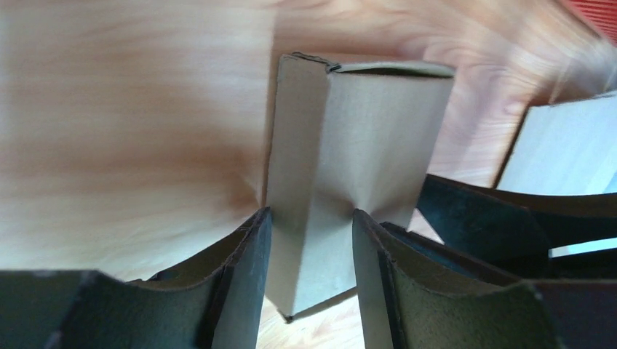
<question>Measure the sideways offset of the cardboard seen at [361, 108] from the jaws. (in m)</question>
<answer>Roughly 0.020 m right for the cardboard seen at [361, 108].</answer>
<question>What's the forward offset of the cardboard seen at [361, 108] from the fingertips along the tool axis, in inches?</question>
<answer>Looks like 0.8 in.</answer>
